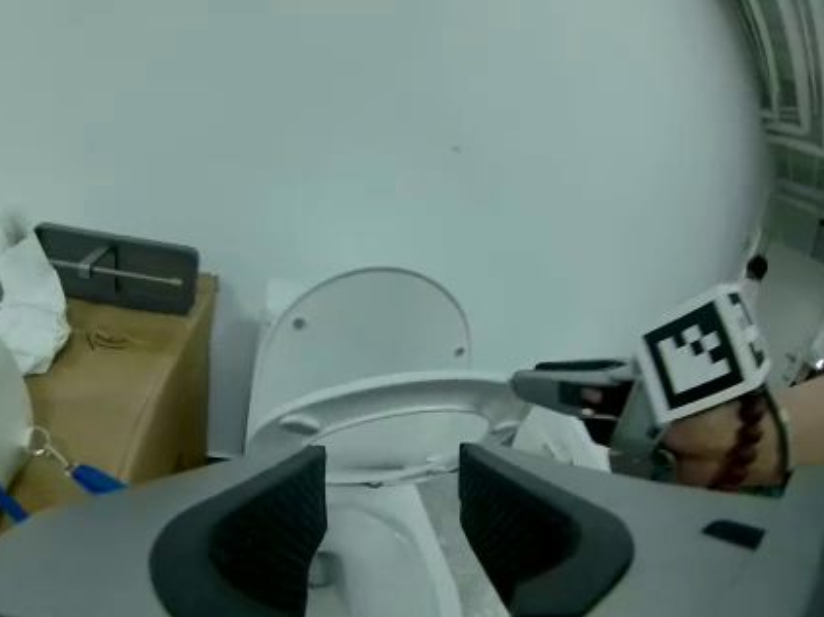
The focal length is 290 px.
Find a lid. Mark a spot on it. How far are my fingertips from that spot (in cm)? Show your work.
Where the fingertips would meet: at (412, 442), depth ≈ 11.0 cm
Lid: at (367, 322), depth ≈ 43.2 cm
Ahead = object depth - fingertip depth = 43.2 - 11.0 = 32.2 cm
Right of the fingertips ≈ -4.5 cm
Down from the fingertips ≈ -3.1 cm
Distance = sqrt(ahead^2 + right^2 + down^2) = sqrt(32.2^2 + (-4.5)^2 + (-3.1)^2) = 32.7 cm
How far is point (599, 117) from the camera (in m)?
0.624
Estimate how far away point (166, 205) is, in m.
0.453
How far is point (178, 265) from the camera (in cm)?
40.4
